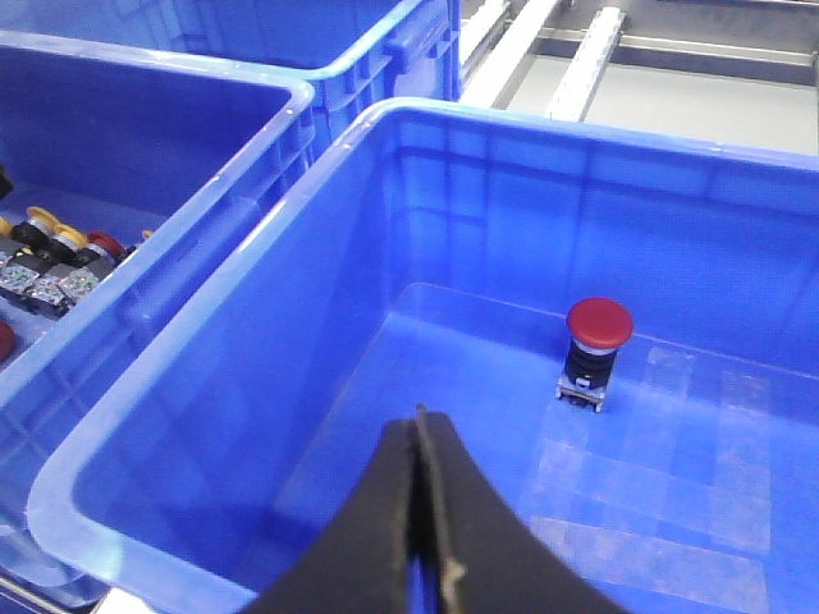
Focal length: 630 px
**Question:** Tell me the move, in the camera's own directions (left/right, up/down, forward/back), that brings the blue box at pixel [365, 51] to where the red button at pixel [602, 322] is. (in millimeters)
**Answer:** right 150 mm, down 204 mm, back 105 mm

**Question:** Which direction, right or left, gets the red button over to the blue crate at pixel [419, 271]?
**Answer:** left

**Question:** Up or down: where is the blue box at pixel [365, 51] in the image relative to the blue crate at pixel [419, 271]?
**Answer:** up

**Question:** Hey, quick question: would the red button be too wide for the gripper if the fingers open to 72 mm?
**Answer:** no

